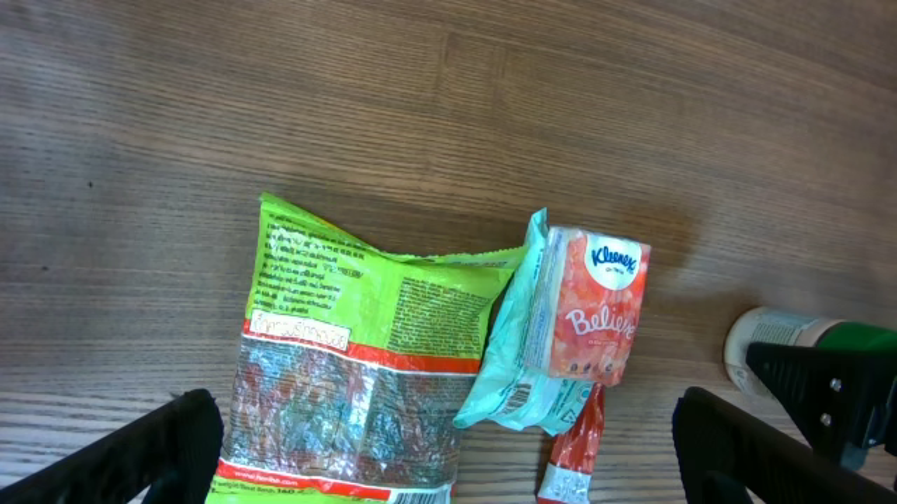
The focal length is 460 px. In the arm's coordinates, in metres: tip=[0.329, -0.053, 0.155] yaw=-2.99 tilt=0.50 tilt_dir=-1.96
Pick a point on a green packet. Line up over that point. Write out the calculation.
Green packet: pixel (366, 321)
Spot straight below the gripper: (374, 309)
Gap right in the image ≈ -0.004 m
Gap up in the image ≈ -0.005 m
Image right, in the arm's axes = (cos(yaw), sin(yaw)) = (cos(-2.99), sin(-2.99)) = (-0.989, -0.151)
Image up, in the arm's axes = (-sin(yaw), cos(yaw)) = (0.151, -0.989)
Move = gap right × image right + gap up × image up = -0.004 × (-0.989, -0.151) + (-0.005) × (0.151, -0.989) = (0.003, 0.006) m
Goal = tip + move = (0.329, -0.053) + (0.003, 0.006) = (0.332, -0.047) m
Distance to move = √(0.003² + 0.006²) = 0.007 m
Already lined up (within 0.02 m)? 0.007 < 0.02, so yes
